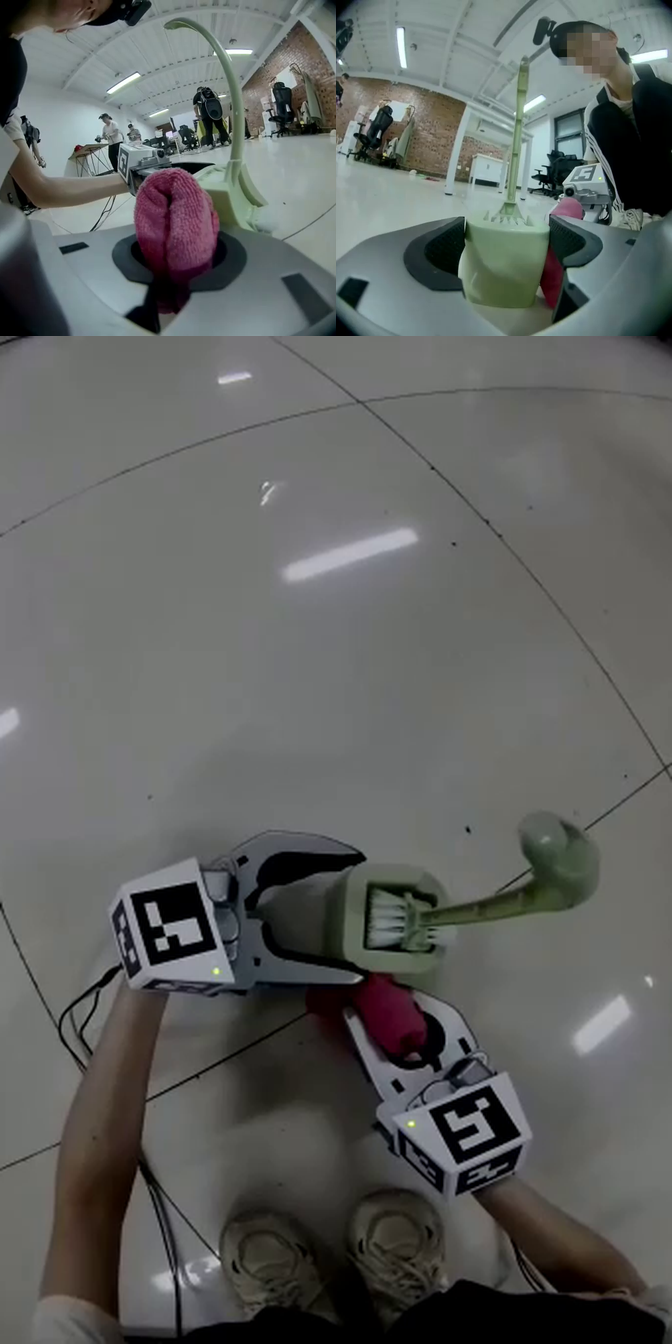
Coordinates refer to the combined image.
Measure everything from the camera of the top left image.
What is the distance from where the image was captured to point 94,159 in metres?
2.71

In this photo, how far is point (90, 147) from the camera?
72.41 inches

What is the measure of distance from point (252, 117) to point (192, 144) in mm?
3089

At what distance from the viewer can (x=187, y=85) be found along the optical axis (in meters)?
3.62

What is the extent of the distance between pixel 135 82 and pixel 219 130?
3205 mm

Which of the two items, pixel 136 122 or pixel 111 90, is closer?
pixel 111 90

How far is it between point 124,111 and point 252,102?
5.78 metres

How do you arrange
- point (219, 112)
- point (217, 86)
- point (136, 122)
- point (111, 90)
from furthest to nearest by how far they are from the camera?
point (136, 122), point (217, 86), point (111, 90), point (219, 112)

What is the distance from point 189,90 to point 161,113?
86.82 inches

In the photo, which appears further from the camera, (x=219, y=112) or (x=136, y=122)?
(x=136, y=122)

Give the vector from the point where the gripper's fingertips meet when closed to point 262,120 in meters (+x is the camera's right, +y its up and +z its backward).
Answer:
(3.538, 1.946, -2.445)

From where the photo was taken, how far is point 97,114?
2.95 m

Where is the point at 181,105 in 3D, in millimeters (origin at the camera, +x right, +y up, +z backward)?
(737, 3817, -5366)

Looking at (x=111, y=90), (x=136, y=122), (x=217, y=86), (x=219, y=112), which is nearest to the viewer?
(x=219, y=112)

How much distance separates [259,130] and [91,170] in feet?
18.30

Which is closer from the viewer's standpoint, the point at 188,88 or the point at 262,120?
the point at 262,120

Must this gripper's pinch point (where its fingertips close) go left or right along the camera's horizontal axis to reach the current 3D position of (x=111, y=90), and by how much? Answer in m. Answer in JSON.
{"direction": "left", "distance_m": 1.826}

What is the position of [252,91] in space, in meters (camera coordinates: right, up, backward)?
(3.272, 3.160, -2.480)

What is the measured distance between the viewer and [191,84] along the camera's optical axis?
141.73 inches

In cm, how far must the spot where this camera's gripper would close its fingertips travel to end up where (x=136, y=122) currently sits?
598.9

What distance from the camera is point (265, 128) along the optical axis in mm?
2226

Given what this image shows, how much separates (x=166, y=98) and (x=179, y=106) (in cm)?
119.0

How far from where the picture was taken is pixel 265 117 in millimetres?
2085

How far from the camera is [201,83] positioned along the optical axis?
11.545 feet

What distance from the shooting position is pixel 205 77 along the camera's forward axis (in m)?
3.04

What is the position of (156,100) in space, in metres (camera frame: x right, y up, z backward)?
(-0.665, 3.451, -4.537)
